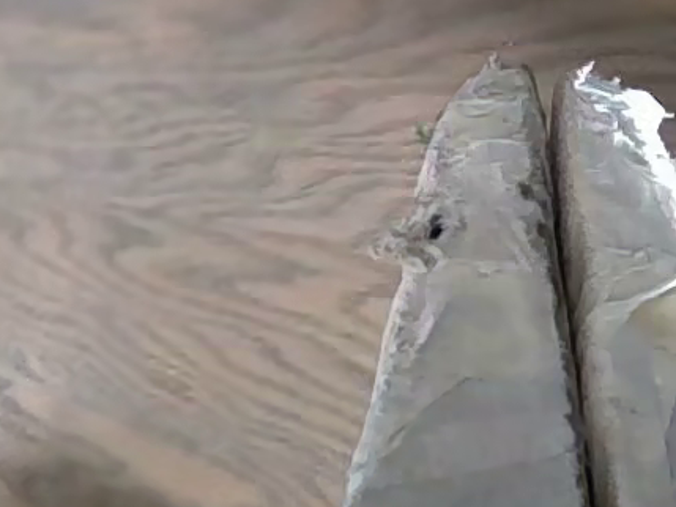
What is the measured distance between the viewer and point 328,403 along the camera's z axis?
464mm

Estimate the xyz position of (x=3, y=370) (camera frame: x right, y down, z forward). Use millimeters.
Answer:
(-189, 65, 617)

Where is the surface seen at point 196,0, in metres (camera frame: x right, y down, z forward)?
(-0.055, -0.099, 0.400)

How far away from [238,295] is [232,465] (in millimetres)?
107

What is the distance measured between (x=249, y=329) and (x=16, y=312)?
170 mm

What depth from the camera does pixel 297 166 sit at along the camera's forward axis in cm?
40.9

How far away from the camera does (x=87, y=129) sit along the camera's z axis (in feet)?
1.557

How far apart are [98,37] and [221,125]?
2.76 inches

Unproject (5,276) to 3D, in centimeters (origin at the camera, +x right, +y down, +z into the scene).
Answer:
(-17.4, 1.1, 56.8)

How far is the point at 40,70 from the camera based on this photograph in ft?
1.560

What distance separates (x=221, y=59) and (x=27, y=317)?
0.233 meters

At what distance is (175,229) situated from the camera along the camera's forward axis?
0.470m

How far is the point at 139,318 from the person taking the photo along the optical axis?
51.8 centimetres

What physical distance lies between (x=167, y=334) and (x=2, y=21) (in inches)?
6.47

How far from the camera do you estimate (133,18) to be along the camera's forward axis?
1.394ft

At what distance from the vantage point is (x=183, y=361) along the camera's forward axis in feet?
1.679

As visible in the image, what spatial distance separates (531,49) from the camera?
32.3 centimetres
